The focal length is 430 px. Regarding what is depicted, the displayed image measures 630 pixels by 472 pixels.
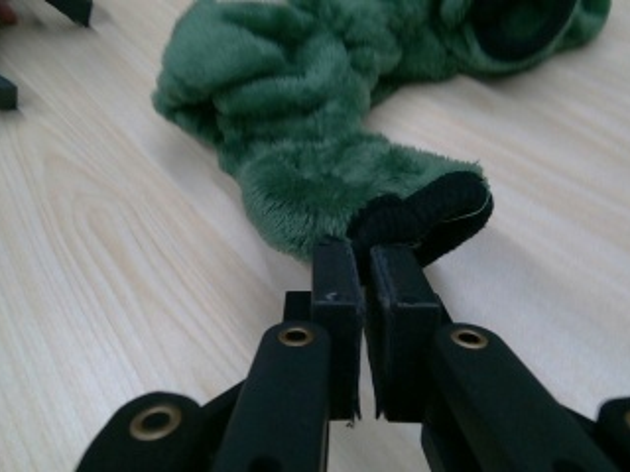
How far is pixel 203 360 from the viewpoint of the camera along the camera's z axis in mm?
152

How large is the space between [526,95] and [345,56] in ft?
0.295

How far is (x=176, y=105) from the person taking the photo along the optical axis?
0.178 meters

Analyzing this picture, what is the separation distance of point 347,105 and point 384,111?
0.129 ft

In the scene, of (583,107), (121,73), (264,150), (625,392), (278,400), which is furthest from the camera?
(121,73)

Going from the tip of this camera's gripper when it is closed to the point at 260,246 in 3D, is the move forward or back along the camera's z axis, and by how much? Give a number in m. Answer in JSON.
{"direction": "forward", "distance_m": 0.062}

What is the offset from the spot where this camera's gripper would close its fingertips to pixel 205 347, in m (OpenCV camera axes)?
(-0.048, 0.034, 0.042)

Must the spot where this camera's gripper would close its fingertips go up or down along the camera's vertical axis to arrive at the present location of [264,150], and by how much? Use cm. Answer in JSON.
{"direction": "up", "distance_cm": 4.0}

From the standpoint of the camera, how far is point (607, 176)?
0.172m

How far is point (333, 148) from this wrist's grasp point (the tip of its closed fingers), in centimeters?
6.4

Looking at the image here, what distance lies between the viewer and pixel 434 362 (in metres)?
0.067

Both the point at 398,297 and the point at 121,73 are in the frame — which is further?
the point at 121,73

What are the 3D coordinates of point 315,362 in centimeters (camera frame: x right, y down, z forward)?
(0.0, 1.9, 6.2)

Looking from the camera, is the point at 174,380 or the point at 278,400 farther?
the point at 174,380

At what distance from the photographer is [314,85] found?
16.8cm

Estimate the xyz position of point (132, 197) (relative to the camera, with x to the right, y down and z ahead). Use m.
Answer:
(-0.084, -0.018, 0.197)

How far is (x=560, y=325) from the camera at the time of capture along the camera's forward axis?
0.143 meters

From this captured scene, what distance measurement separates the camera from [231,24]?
167 millimetres

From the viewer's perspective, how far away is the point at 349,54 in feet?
0.605

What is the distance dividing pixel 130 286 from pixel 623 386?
0.176 metres

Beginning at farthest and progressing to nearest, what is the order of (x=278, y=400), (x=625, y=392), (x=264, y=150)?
(x=264, y=150)
(x=625, y=392)
(x=278, y=400)

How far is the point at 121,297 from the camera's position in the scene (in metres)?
0.170

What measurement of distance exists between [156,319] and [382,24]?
0.514ft

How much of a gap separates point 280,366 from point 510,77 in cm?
20.3

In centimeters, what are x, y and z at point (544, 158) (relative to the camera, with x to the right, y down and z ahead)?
(9.7, -3.3, 18.1)

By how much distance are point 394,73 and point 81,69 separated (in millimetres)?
190

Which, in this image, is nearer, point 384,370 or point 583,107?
point 384,370
